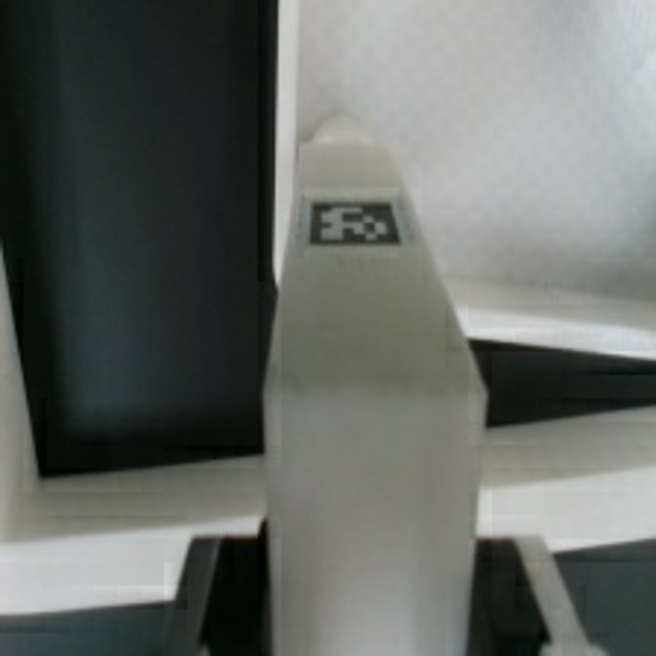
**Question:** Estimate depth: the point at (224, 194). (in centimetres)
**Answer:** 20.1 centimetres

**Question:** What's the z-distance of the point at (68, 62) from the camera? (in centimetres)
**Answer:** 18.9 centimetres

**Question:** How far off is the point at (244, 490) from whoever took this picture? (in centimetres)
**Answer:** 21.1 centimetres

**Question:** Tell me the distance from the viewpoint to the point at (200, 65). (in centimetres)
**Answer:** 19.0 centimetres

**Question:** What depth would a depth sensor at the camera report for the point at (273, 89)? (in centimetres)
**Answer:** 19.3 centimetres

